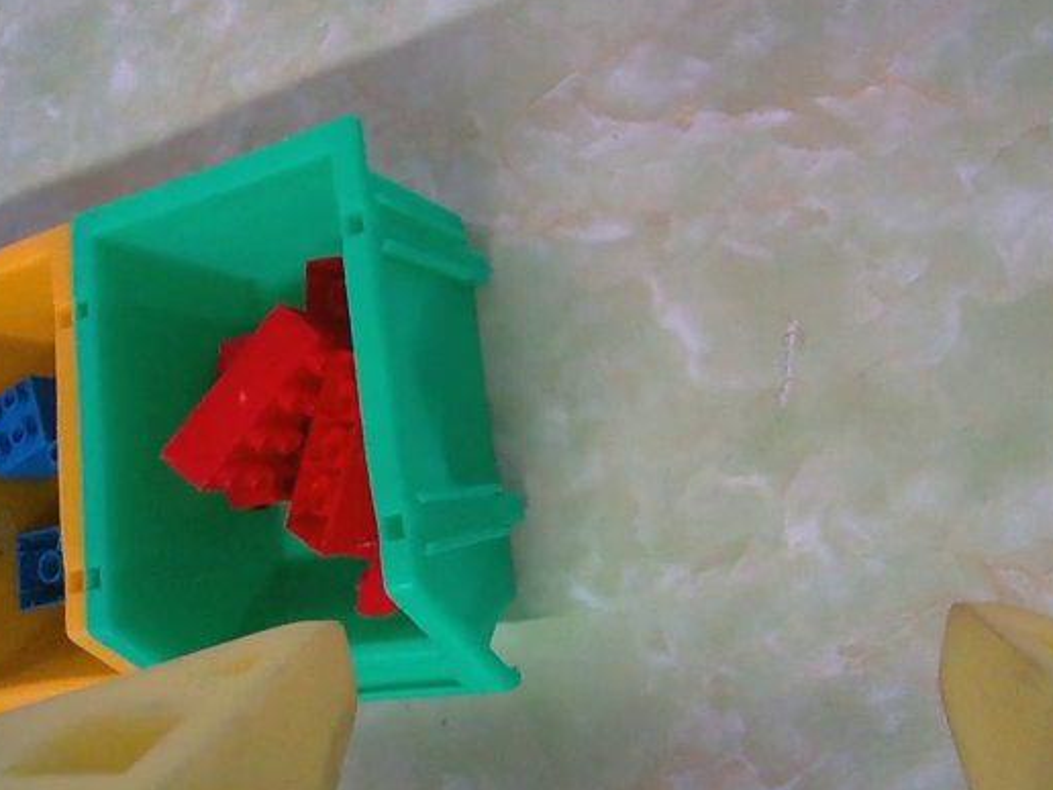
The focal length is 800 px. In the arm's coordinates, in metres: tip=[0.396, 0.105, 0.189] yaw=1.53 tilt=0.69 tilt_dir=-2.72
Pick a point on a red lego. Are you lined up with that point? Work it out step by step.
Red lego: at (237, 443)
Spot straight below the gripper: (833, 535)
Gap right in the picture ≈ -0.178 m
Gap up in the picture ≈ 0.033 m
Picture right, in the arm's axes = (cos(yaw), sin(yaw)) = (cos(1.53), sin(1.53)) = (0.041, 0.999)
Picture up, in the arm's axes = (-sin(yaw), cos(yaw)) = (-0.999, 0.041)
Move = gap right × picture right + gap up × picture up = -0.178 × (0.041, 0.999) + 0.033 × (-0.999, 0.041) = (-0.040, -0.176) m
New position = tip + move = (0.396, 0.105) + (-0.040, -0.176) = (0.356, -0.071) m
Distance to move = √((-0.040)² + (-0.176)²) = 0.180 m
Lined up (within 0.02 m)? 0.180 ≥ 0.02, so no
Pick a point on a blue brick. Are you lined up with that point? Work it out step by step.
Blue brick: at (41, 586)
Spot straight below the gripper: (833, 535)
Gap right in the picture ≈ -0.324 m
Gap up in the picture ≈ -0.021 m
Picture right, in the arm's axes = (cos(yaw), sin(yaw)) = (cos(1.53), sin(1.53)) = (0.041, 0.999)
Picture up, in the arm's axes = (-sin(yaw), cos(yaw)) = (-0.999, 0.041)
Move = gap right × picture right + gap up × picture up = -0.324 × (0.041, 0.999) + (-0.021) × (-0.999, 0.041) = (0.008, -0.325) m
New position = tip + move = (0.396, 0.105) + (0.008, -0.325) = (0.404, -0.220) m
Distance to move = √(0.008² + (-0.325)²) = 0.325 m
Lined up (within 0.02 m)? 0.325 ≥ 0.02, so no
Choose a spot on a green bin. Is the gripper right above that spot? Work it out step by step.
Green bin: at (182, 264)
Spot straight below the gripper: (833, 535)
Gap right in the picture ≈ -0.228 m
Gap up in the picture ≈ 0.103 m
Picture right, in the arm's axes = (cos(yaw), sin(yaw)) = (cos(1.53), sin(1.53)) = (0.041, 0.999)
Picture up, in the arm's axes = (-sin(yaw), cos(yaw)) = (-0.999, 0.041)
Move = gap right × picture right + gap up × picture up = -0.228 × (0.041, 0.999) + 0.103 × (-0.999, 0.041) = (-0.112, -0.224) m
New position = tip + move = (0.396, 0.105) + (-0.112, -0.224) = (0.284, -0.119) m
Distance to move = √((-0.112)² + (-0.224)²) = 0.250 m
Lined up (within 0.02 m)? 0.250 ≥ 0.02, so no
